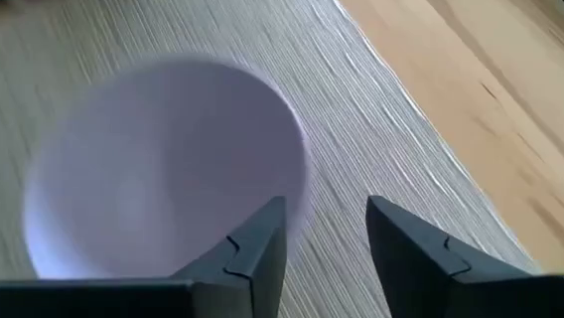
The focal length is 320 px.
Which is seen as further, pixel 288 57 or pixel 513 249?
pixel 288 57

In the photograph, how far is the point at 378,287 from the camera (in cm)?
20.5

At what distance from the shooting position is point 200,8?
28.5 cm

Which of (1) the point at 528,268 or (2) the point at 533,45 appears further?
(2) the point at 533,45

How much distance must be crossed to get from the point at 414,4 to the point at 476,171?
0.149 meters

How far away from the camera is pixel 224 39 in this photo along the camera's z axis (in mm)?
273

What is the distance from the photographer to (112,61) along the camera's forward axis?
10.94 inches

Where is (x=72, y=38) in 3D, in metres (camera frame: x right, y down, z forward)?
(-0.184, -0.107, 0.289)

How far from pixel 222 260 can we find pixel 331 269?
16.3cm

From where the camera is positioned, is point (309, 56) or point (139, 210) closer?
point (139, 210)

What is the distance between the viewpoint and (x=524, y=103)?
0.230 m

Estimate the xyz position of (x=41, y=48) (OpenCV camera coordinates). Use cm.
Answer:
(-21.1, -9.7, 28.9)

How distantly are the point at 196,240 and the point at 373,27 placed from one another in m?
0.216

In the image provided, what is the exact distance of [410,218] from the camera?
85 millimetres

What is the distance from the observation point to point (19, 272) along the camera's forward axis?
233 mm

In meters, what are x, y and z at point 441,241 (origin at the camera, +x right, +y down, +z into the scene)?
(0.036, 0.019, 0.070)

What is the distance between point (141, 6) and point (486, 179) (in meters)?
0.318

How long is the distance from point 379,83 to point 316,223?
11.7 cm

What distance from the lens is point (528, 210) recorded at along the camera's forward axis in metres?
0.208

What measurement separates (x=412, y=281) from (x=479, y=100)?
0.702 feet

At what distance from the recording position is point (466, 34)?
0.823 ft
